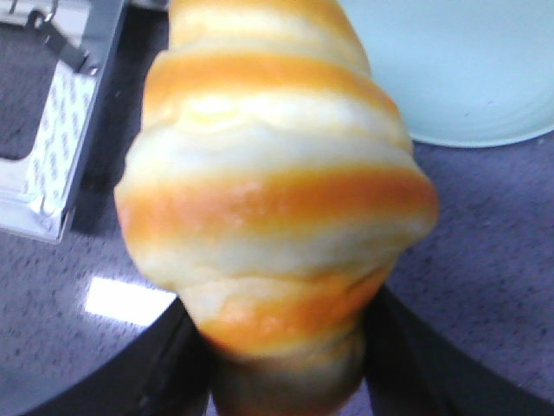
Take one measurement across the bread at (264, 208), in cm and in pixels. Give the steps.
Real span ~ 7.2 cm
Edge pixels: (117, 208), (437, 208)
Apparent span = 437 - 117 = 320 px
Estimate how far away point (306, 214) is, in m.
0.081
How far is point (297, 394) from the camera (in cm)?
8.8
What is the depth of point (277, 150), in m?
0.085
